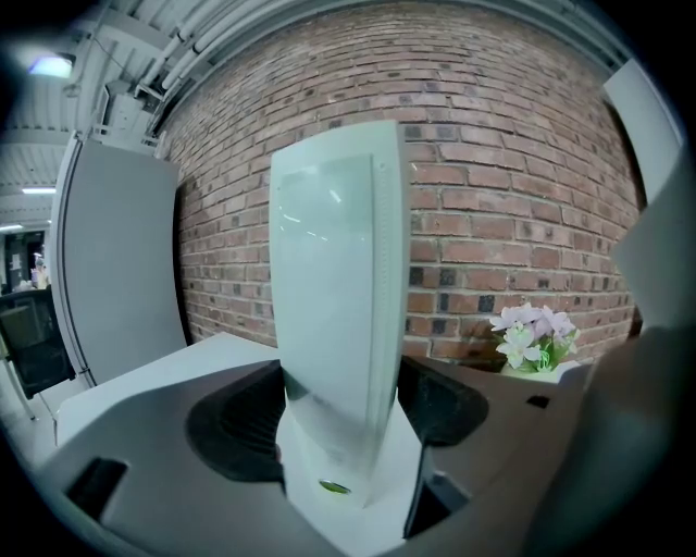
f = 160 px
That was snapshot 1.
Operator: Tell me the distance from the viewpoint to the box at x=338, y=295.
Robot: 56 millimetres.
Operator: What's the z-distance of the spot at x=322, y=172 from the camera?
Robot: 53 millimetres.
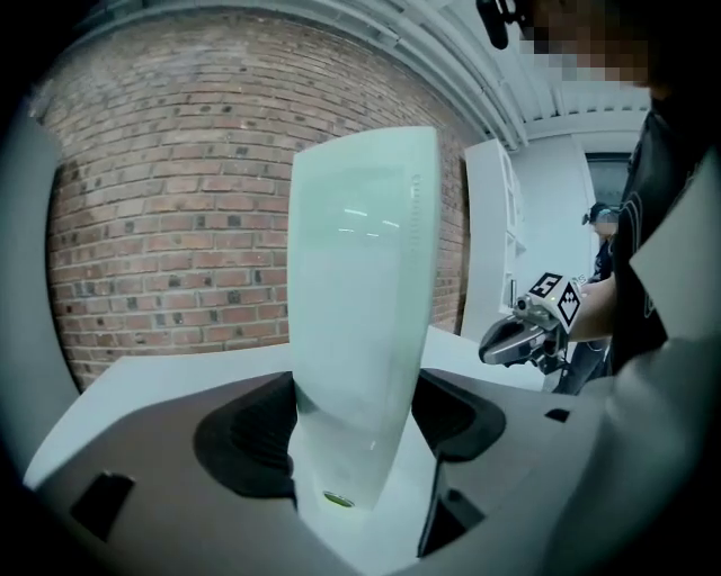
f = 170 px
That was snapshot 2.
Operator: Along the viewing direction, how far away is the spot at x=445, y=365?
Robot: 434 millimetres.
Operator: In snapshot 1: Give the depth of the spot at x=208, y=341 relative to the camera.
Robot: 460 millimetres.
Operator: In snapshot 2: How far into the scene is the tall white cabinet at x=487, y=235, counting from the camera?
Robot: 934 millimetres.
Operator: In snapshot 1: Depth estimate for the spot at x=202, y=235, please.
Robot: 549 millimetres.
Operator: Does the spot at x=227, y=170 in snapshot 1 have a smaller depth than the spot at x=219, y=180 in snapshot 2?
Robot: No.
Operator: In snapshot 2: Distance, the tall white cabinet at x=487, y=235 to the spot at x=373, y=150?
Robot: 1256 millimetres.
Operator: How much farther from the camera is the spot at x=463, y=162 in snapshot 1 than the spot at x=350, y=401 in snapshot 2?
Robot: 222 millimetres.
